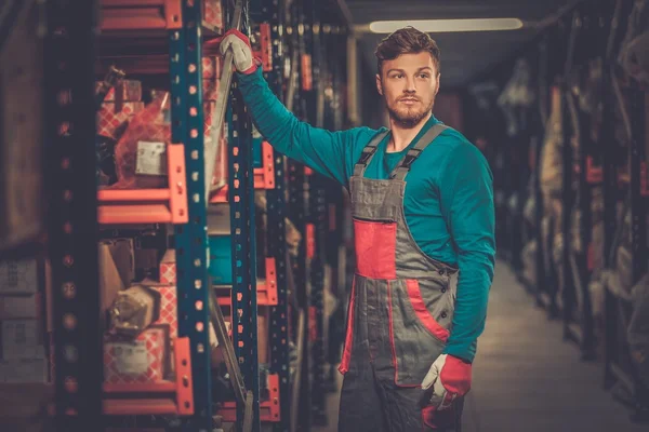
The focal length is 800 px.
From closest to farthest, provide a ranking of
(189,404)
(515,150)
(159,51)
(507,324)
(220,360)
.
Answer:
(189,404)
(159,51)
(220,360)
(507,324)
(515,150)

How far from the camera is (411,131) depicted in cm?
296

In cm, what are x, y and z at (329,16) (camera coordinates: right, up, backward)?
(4, 170, -683)

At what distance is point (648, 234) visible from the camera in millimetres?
5312

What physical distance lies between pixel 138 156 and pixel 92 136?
1.60 ft

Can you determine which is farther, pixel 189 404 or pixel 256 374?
pixel 256 374

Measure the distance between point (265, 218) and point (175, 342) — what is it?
6.52 feet

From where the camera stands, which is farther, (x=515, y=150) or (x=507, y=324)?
(x=515, y=150)

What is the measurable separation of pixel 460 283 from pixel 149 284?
1.08 m

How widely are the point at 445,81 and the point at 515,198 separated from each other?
21.5ft

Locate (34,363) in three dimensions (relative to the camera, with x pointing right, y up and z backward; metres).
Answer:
(-0.99, -0.50, -2.74)

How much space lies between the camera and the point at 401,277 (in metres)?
2.81

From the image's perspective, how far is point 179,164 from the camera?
88.1 inches

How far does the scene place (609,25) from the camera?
6109 mm

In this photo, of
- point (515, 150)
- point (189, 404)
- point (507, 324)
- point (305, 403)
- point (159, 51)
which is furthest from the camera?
point (515, 150)

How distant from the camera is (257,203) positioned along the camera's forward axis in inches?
166

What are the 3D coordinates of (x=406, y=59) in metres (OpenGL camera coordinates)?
(0.30, 0.57, -2.91)

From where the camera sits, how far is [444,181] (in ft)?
9.23

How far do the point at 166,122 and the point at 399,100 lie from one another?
85 cm

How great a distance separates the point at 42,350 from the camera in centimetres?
273

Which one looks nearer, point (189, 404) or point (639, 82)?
point (189, 404)

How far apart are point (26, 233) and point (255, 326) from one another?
1.61 meters

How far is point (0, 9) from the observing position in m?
1.61
